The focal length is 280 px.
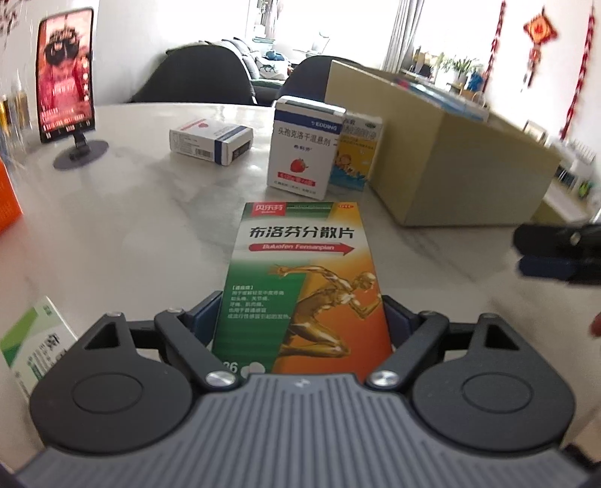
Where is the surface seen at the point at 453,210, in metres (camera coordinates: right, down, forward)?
(0.147, -0.021, 0.246)

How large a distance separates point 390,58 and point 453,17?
1342mm

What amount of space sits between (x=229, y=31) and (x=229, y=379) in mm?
3006

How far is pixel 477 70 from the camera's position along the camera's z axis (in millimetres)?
2456

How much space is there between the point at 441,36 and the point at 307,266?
4.71 m

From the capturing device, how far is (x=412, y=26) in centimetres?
341.5

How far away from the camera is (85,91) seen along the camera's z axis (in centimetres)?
21.0

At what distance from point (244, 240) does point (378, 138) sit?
0.19 metres

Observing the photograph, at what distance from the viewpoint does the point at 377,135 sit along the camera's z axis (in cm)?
24.5

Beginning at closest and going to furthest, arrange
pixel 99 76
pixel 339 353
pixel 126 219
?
pixel 339 353
pixel 126 219
pixel 99 76

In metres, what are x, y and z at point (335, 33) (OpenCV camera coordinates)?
(0.513, -3.193, 3.658)

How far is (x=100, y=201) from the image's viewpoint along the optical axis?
0.682 ft

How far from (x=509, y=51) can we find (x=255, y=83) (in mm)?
2875

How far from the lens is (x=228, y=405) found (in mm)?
51

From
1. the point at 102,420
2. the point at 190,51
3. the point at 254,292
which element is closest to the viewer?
the point at 102,420

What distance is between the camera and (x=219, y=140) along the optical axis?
27.1 centimetres

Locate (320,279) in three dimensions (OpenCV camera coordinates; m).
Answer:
(0.008, 0.024, 0.136)

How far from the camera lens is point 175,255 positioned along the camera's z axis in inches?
7.11

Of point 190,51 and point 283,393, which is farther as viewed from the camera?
point 190,51

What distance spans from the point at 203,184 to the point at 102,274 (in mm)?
132

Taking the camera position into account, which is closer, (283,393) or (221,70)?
(283,393)

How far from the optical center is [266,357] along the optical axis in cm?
10.8

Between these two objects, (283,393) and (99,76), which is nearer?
(283,393)
